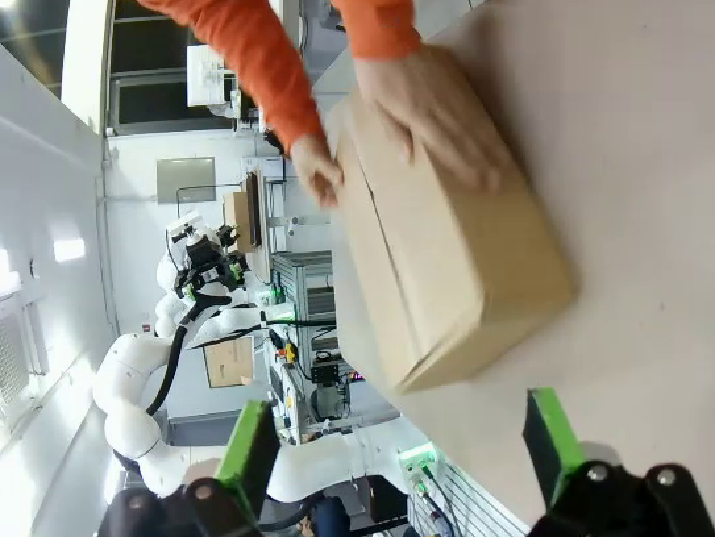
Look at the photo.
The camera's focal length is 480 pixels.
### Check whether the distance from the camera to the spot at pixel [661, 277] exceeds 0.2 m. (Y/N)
Y

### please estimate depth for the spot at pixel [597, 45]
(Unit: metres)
0.341 m

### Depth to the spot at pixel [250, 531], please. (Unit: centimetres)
8.2 cm

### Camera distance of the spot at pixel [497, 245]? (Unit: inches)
16.0 in

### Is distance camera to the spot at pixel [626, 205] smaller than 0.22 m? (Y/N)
N

